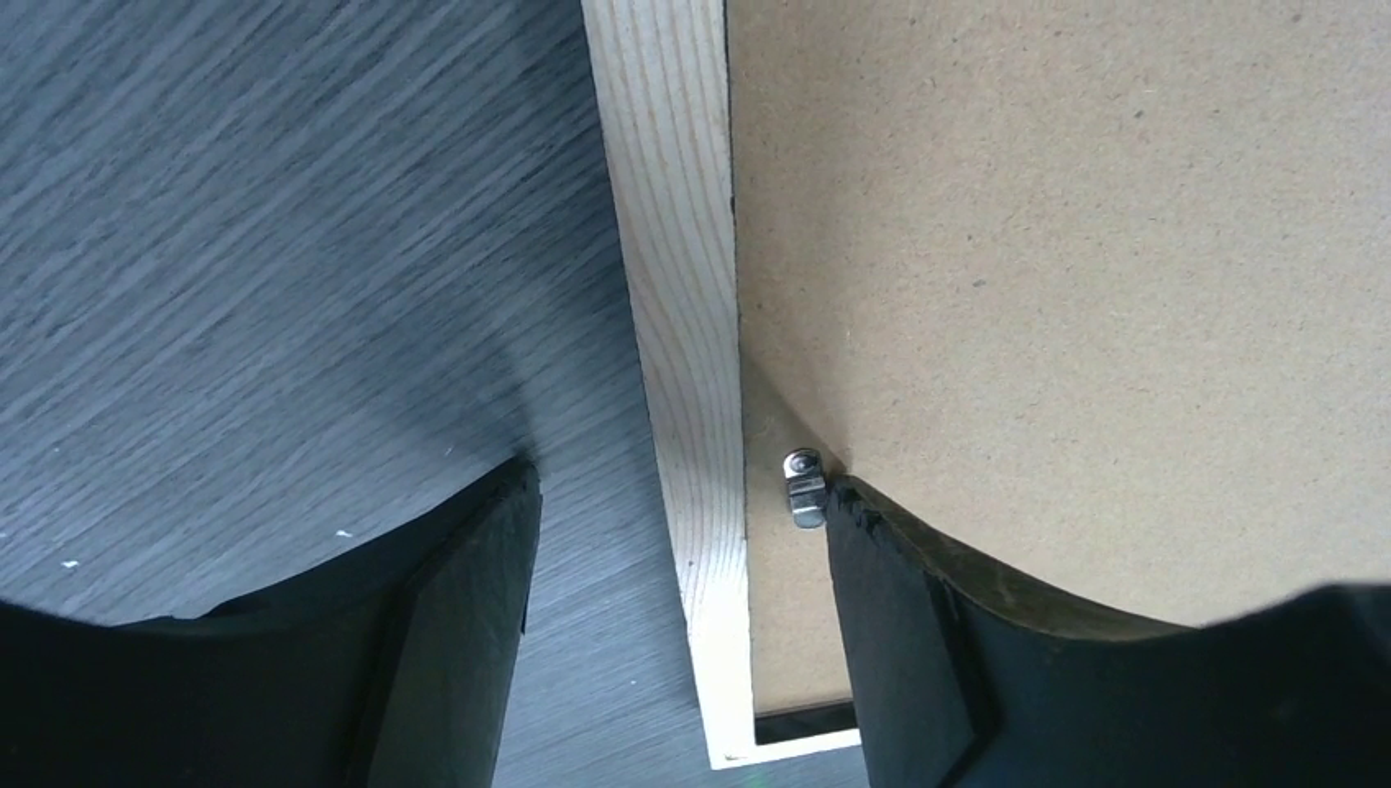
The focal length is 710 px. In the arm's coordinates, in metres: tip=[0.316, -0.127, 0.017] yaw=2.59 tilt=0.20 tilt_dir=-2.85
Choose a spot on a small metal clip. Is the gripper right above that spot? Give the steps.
Small metal clip: pixel (804, 475)
Spot straight below the gripper: (680, 482)
Error right in the image ≈ 0.025 m
Error up in the image ≈ 0.003 m
Image right, in the arm's axes = (cos(yaw), sin(yaw)) = (cos(2.59), sin(2.59)) = (-0.852, 0.524)
Image up, in the arm's axes = (-sin(yaw), cos(yaw)) = (-0.524, -0.852)
Move = error right × image right + error up × image up = 0.025 × (-0.852, 0.524) + 0.003 × (-0.524, -0.852) = (-0.023, 0.011) m
Goal = tip + move = (0.316, -0.127) + (-0.023, 0.011) = (0.293, -0.116) m
Length of the move = √((-0.023)² + 0.011²) = 0.025 m
Lined up (within 0.02 m)? 0.025 ≥ 0.02, so no
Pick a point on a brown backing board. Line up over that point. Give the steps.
Brown backing board: pixel (1065, 192)
Spot straight below the gripper: (680, 482)
Error right in the image ≈ 0.059 m
Error up in the image ≈ 0.064 m
Image right, in the arm's axes = (cos(yaw), sin(yaw)) = (cos(2.59), sin(2.59)) = (-0.852, 0.524)
Image up, in the arm's axes = (-sin(yaw), cos(yaw)) = (-0.524, -0.852)
Move = error right × image right + error up × image up = 0.059 × (-0.852, 0.524) + 0.064 × (-0.524, -0.852) = (-0.084, -0.024) m
Goal = tip + move = (0.316, -0.127) + (-0.084, -0.024) = (0.232, -0.151) m
Length of the move = √((-0.084)² + (-0.024)²) = 0.087 m
Already lined up (within 0.02 m)? 0.087 ≥ 0.02, so no
